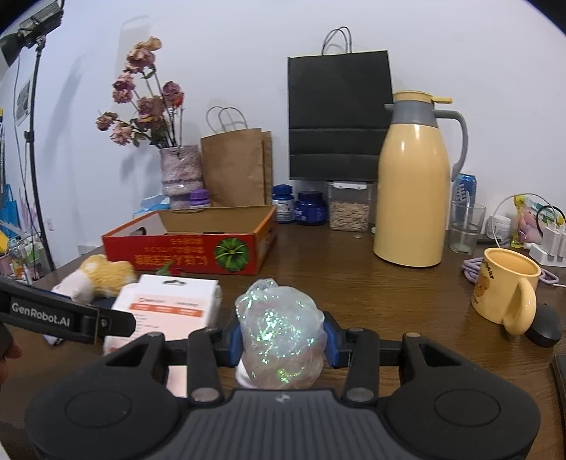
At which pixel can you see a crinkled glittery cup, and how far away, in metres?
(279,335), 0.113 metres

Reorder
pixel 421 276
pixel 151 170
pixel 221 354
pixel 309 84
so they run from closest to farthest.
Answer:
pixel 221 354 → pixel 421 276 → pixel 309 84 → pixel 151 170

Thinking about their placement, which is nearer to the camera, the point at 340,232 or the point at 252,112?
the point at 340,232

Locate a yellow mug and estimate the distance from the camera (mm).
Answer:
[506, 288], 237 mm

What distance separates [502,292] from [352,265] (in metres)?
0.26

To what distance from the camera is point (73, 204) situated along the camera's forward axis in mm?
1069

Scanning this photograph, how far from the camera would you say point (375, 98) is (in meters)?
0.49

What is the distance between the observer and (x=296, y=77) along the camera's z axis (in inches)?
21.05

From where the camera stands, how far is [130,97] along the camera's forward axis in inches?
23.98

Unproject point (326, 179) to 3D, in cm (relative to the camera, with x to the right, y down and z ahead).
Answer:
(10.0, -17.8, 59.3)

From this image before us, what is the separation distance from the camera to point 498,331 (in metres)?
0.24

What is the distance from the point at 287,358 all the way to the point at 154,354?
58mm

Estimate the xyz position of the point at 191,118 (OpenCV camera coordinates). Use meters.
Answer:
(-0.302, -0.450, 0.739)

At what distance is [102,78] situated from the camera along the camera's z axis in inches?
29.92

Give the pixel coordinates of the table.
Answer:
(353,283)

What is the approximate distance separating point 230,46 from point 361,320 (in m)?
0.83

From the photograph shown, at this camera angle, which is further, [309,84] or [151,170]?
[151,170]

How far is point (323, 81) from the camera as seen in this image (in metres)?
0.52

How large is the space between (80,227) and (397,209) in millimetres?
1477

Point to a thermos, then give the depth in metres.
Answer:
(412,184), 0.387 metres

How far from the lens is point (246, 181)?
0.69 m
